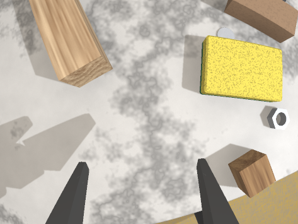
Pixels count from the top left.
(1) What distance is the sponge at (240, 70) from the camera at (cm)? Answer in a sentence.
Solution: Relative to the camera, the sponge at (240, 70) sits at a depth of 21.5 cm.
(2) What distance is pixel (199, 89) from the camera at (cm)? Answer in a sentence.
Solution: Relative to the camera, pixel (199, 89) sits at a depth of 24.1 cm.
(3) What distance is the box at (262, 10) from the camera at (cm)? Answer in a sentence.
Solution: Relative to the camera, the box at (262, 10) sits at a depth of 20.4 cm.
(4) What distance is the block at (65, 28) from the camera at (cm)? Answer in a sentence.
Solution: Relative to the camera, the block at (65, 28) sits at a depth of 18.5 cm.
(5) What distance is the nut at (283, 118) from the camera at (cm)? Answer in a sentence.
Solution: Relative to the camera, the nut at (283, 118) sits at a depth of 23.3 cm.
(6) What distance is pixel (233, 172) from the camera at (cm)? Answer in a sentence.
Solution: Relative to the camera, pixel (233, 172) sits at a depth of 22.8 cm.
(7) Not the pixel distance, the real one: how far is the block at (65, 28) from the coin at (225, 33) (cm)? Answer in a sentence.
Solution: The block at (65, 28) and the coin at (225, 33) sit about 18.8 cm from each other.
